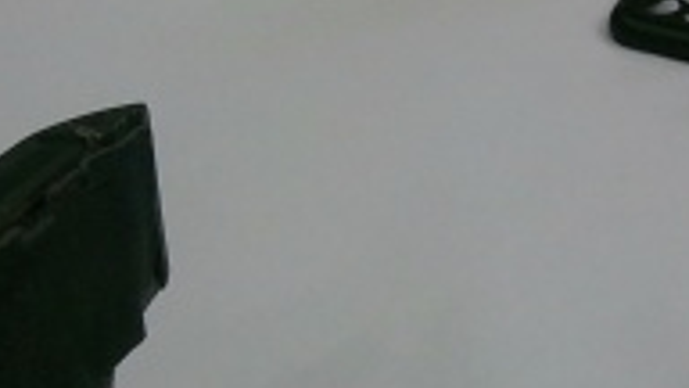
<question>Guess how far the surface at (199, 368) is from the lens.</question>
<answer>207 millimeters</answer>
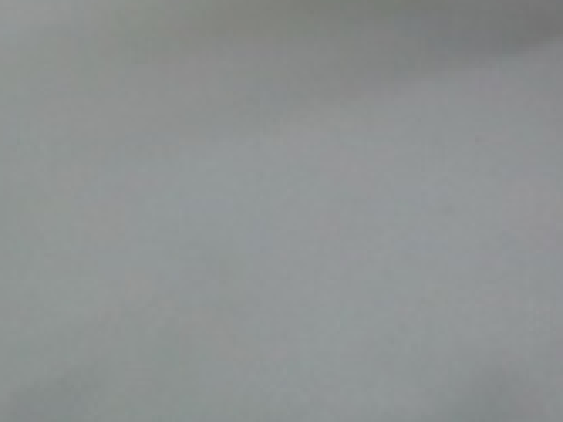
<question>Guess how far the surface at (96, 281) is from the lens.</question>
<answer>201 millimeters</answer>
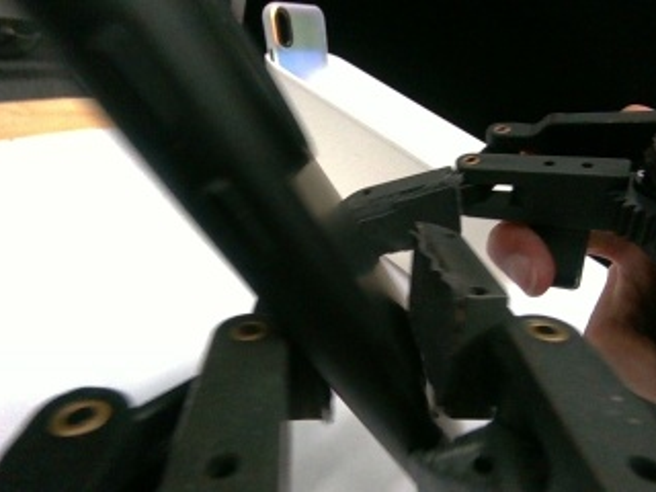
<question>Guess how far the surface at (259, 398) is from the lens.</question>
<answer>62 millimeters</answer>
